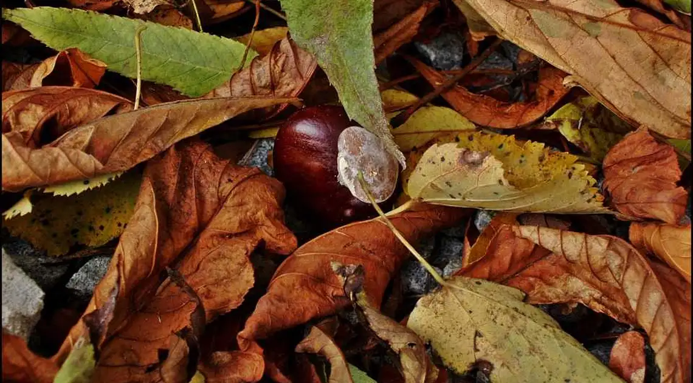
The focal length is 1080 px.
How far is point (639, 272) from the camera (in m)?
0.256
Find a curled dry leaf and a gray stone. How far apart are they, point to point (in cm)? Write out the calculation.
Curled dry leaf: pixel (340, 245), depth ≈ 26.2 cm
Gray stone: pixel (443, 51), depth ≈ 29.9 cm
Difference across the image ≈ 5.9 cm
Depth difference = 29.9 − 26.2 = 3.7 cm
Total distance = √(difference across the image² + depth difference²) = √(5.9² + 3.7²) = 7.0 cm
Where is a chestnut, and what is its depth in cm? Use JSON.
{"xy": [332, 165], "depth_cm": 26.8}
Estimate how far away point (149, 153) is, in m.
0.260
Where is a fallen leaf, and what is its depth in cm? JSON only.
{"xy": [152, 40], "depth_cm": 27.5}
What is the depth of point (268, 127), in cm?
28.3
